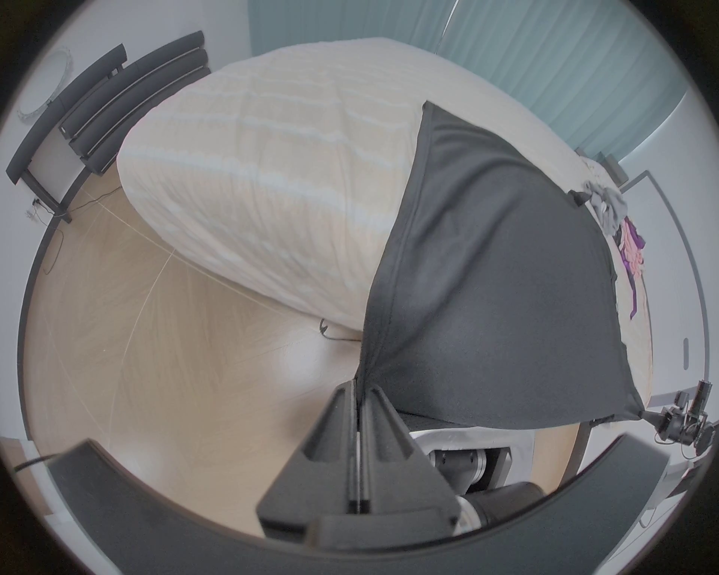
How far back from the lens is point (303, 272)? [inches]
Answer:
8.5 in
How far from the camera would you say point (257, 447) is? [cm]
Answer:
40.4 cm
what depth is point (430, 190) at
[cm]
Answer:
17.9 cm
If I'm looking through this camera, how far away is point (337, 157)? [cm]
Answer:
17.0 cm
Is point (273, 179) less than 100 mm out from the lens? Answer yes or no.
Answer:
no
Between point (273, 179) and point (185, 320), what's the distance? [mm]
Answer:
583 mm
